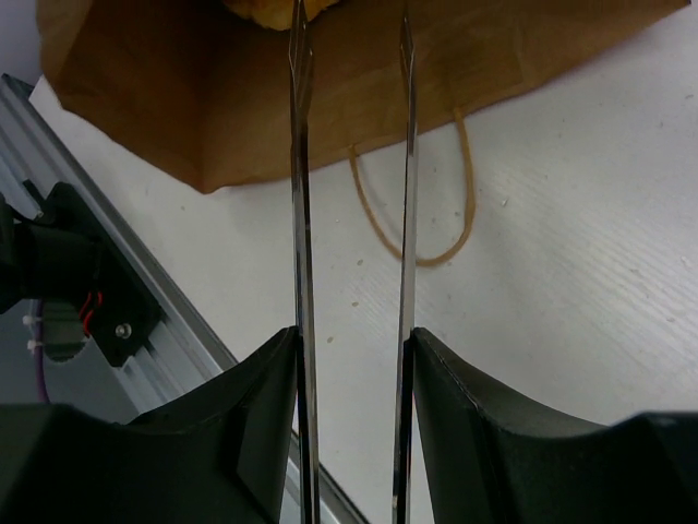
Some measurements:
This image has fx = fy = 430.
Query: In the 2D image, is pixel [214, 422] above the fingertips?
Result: No.
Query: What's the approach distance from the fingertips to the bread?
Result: 0.26 m forward.
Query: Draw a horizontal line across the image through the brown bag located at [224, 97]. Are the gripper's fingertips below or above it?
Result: The gripper's fingertips appear below the brown bag located at [224, 97] in the image.
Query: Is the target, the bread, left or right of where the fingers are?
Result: For the bread, it's left.
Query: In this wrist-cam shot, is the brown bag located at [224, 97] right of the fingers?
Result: No
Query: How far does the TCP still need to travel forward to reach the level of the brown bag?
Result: It's 0.24 m.
